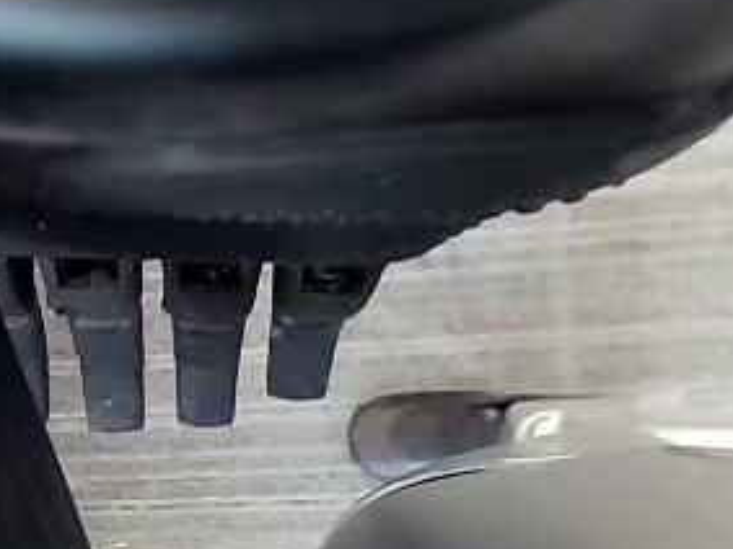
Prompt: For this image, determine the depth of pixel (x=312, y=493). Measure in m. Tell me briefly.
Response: In this image, the depth of pixel (x=312, y=493) is roughly 0.598 meters.

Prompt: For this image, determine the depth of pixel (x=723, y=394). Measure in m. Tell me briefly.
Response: In this image, the depth of pixel (x=723, y=394) is roughly 0.602 meters.

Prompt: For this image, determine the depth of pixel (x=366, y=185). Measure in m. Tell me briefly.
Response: In this image, the depth of pixel (x=366, y=185) is roughly 0.072 meters.

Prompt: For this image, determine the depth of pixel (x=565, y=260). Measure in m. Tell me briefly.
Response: In this image, the depth of pixel (x=565, y=260) is roughly 0.609 meters.

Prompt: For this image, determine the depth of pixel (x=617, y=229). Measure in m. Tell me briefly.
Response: In this image, the depth of pixel (x=617, y=229) is roughly 0.612 meters.

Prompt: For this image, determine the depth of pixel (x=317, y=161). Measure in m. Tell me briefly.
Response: In this image, the depth of pixel (x=317, y=161) is roughly 0.067 meters.

